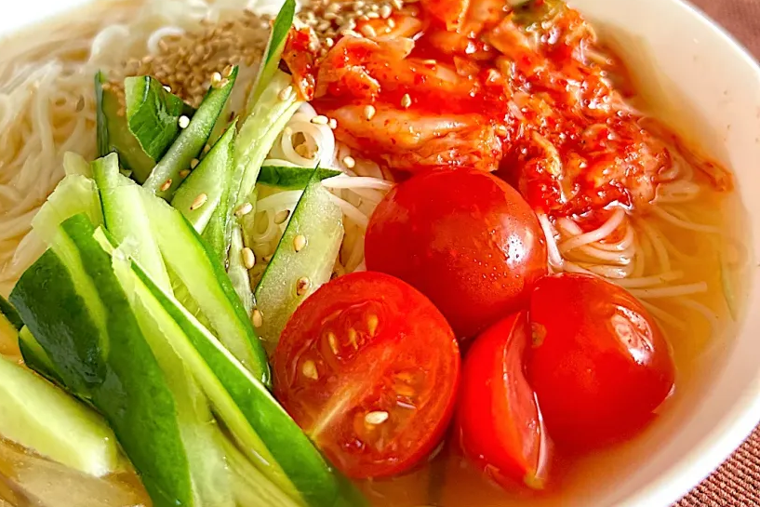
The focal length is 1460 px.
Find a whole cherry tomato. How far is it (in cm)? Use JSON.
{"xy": [594, 362], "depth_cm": 23.9}
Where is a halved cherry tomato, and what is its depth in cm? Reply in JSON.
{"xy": [368, 374], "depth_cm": 23.3}
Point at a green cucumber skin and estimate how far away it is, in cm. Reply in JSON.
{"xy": [110, 366], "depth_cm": 22.6}
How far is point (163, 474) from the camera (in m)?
0.224
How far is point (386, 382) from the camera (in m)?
0.233
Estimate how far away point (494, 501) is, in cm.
23.6
